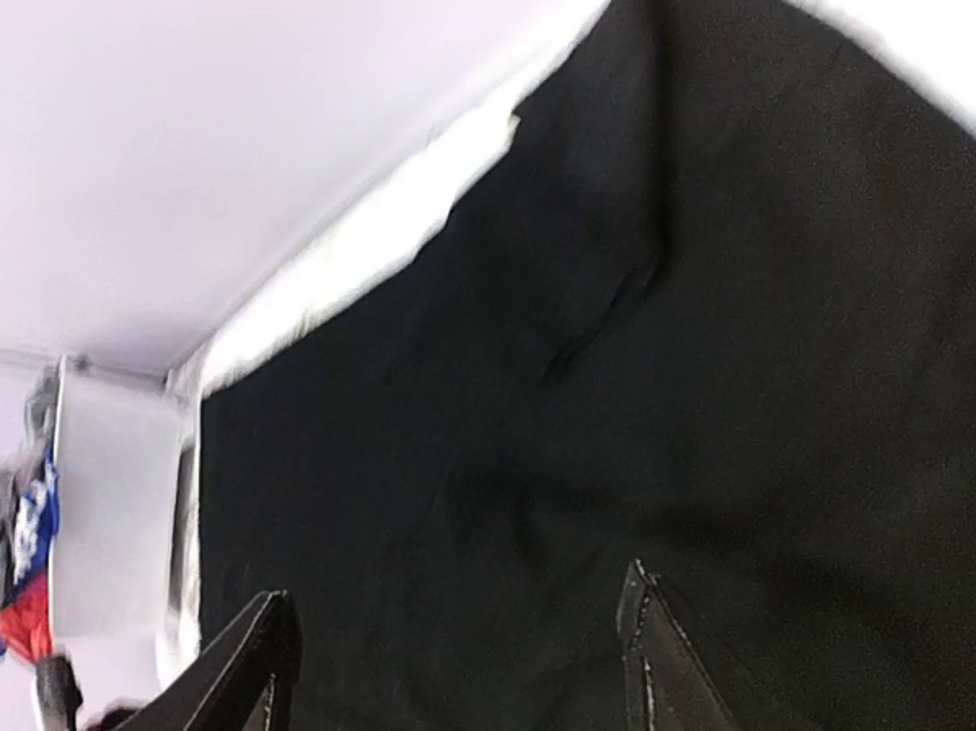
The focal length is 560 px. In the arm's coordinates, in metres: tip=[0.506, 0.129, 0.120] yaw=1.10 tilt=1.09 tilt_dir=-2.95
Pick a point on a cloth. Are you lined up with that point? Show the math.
Cloth: at (618, 357)
Where the gripper would land if it went straight down: (698, 560)
Gap right in the image ~ -0.026 m
Gap up in the image ~ 0.075 m
Image right, in the arm's axes = (cos(yaw), sin(yaw)) = (cos(1.10), sin(1.10)) = (0.454, 0.891)
Image up, in the arm's axes = (-sin(yaw), cos(yaw)) = (-0.891, 0.454)
Move = gap right * image right + gap up * image up = -0.026 * (0.454, 0.891) + 0.075 * (-0.891, 0.454) = (-0.079, 0.011) m
New position = tip + move = (0.506, 0.129) + (-0.079, 0.011) = (0.427, 0.140) m
Distance to move = sqrt((-0.079)**2 + 0.011**2) = 0.080 m
Lined up (within 0.02 m)? 0.080 >= 0.02, so no
